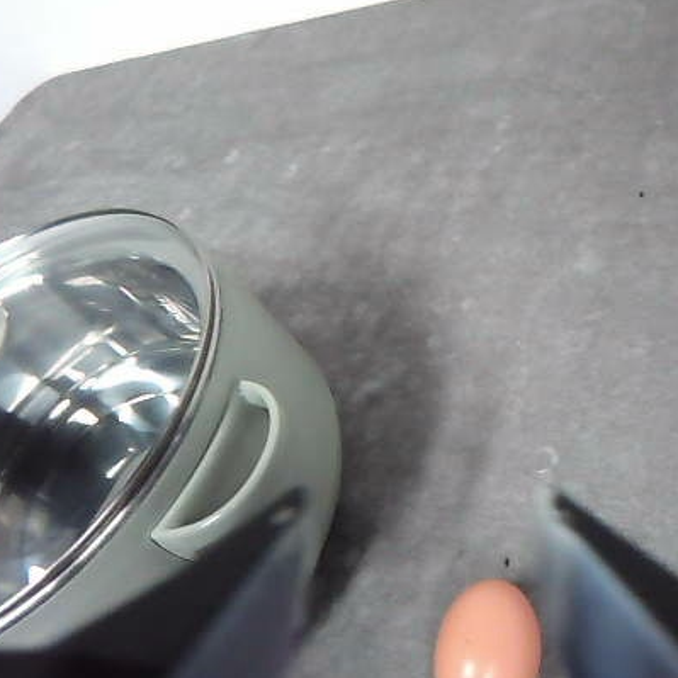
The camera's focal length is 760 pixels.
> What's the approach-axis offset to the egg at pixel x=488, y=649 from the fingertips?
Around 12.7 cm forward.
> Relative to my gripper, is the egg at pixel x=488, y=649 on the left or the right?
That's right.
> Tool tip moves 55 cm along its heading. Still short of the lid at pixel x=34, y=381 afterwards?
No
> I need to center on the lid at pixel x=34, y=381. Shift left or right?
Confirmed: left.
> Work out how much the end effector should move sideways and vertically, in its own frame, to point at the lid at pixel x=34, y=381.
It's 22.0 cm left and 9.8 cm down in the gripper's frame.
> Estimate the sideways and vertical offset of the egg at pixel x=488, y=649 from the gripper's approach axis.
Move 2.6 cm right and 14.6 cm down.
